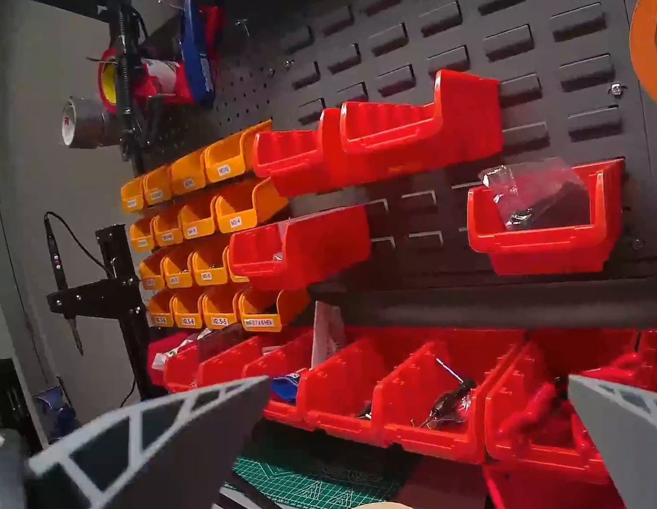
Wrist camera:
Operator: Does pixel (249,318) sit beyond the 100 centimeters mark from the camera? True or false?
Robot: False.
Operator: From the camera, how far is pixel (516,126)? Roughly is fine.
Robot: ~44 centimeters.
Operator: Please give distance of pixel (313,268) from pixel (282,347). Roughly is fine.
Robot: ~14 centimeters.
